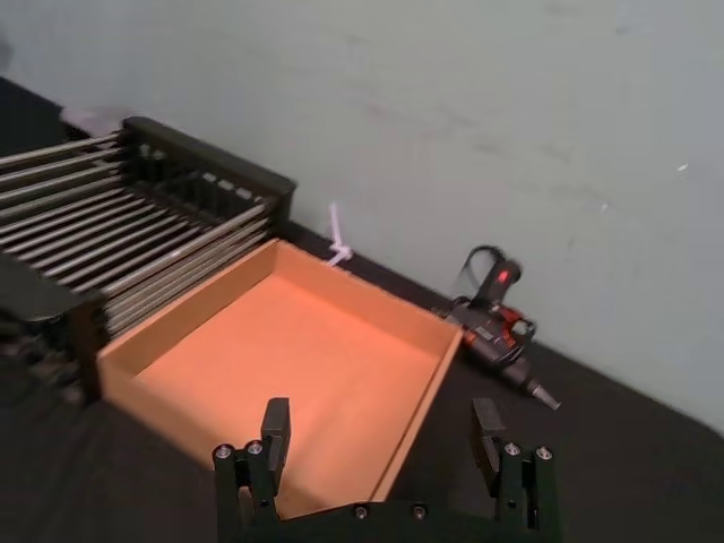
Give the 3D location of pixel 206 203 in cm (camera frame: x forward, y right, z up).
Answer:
(49.1, -17.5, 8.3)

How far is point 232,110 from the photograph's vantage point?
53.4 cm

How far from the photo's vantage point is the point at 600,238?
15.77 inches

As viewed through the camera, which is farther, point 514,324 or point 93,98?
point 93,98

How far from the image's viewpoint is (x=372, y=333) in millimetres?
417

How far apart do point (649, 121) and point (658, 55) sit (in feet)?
0.153

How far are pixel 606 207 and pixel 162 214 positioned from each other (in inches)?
17.35

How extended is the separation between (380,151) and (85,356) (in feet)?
1.069

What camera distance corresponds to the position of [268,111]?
51.1 cm

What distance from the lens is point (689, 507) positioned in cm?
33.6

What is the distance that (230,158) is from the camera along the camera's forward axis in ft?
1.473

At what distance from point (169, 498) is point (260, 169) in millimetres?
303

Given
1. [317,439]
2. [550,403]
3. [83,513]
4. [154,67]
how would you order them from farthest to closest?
1. [154,67]
2. [550,403]
3. [317,439]
4. [83,513]

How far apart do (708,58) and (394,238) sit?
304 mm

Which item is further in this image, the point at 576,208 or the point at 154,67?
the point at 154,67

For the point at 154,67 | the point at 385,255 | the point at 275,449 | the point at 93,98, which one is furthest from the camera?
the point at 93,98

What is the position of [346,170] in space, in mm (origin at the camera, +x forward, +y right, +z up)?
(495, -20, 120)

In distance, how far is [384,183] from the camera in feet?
1.574

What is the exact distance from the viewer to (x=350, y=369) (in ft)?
1.221

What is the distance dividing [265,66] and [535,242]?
34.5 centimetres

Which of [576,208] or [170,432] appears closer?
[170,432]

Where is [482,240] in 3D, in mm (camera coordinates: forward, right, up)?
(454, 120, 39)

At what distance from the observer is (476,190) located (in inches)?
17.13
